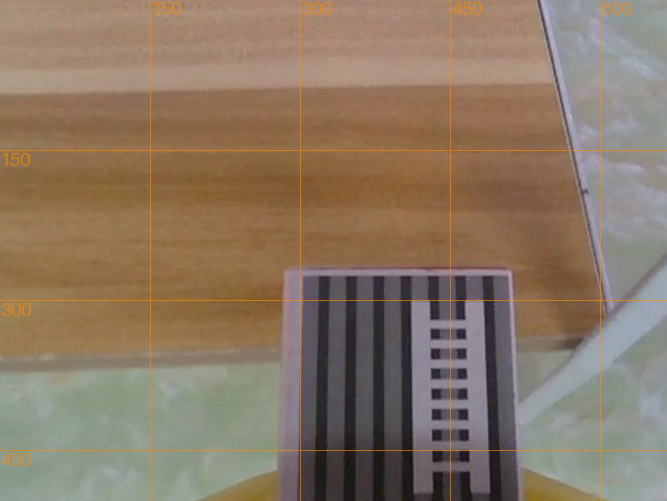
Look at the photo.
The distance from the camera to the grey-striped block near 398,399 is 6.8cm.
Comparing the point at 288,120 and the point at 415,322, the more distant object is the point at 288,120.
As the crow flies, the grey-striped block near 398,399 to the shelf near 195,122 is 12.8cm.
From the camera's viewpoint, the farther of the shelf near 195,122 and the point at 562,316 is the shelf near 195,122.
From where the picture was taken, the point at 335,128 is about 17.2cm away.
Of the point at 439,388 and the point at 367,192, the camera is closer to the point at 439,388.
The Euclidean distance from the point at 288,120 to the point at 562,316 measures 9.2cm.
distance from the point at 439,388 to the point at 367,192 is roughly 10.0cm
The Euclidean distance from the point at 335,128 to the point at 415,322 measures 11.1cm.
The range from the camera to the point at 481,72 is 17.9cm.
